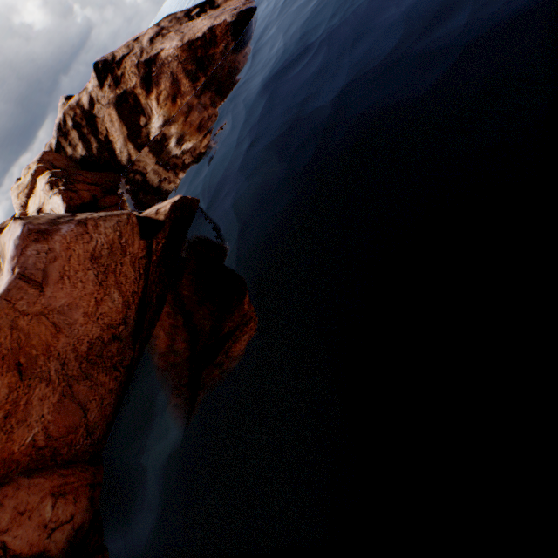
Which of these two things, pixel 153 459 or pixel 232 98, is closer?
pixel 153 459

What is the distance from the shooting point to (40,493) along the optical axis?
1218 centimetres

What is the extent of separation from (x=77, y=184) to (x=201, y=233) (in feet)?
95.7

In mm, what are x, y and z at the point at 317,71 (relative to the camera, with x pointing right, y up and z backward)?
(2375, 12729, -17078)

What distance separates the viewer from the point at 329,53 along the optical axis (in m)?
17.0

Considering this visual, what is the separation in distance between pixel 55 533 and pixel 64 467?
7.97ft

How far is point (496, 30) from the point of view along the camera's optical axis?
32.1ft

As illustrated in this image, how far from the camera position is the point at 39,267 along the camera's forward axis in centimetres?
1212

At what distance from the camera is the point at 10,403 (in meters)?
12.0

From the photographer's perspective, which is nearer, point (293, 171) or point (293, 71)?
point (293, 171)

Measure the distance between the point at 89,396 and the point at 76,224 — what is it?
28.5ft

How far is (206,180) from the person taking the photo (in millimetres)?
21375

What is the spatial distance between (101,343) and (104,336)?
1.32 ft

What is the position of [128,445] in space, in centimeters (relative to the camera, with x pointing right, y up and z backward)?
(-743, -821, -1379)

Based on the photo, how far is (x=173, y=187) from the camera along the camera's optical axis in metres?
25.7

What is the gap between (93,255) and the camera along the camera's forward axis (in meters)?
13.3

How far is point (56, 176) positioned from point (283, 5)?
109 feet

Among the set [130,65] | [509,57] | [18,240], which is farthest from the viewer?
[130,65]

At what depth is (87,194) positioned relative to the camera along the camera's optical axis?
35875 millimetres

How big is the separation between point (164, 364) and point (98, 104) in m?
43.4

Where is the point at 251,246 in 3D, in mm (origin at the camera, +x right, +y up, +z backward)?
(-1371, 1632, -13930)

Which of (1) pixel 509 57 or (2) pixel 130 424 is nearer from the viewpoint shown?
(1) pixel 509 57

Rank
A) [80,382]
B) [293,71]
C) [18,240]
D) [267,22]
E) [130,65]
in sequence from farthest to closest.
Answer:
[130,65] > [267,22] > [293,71] > [80,382] > [18,240]
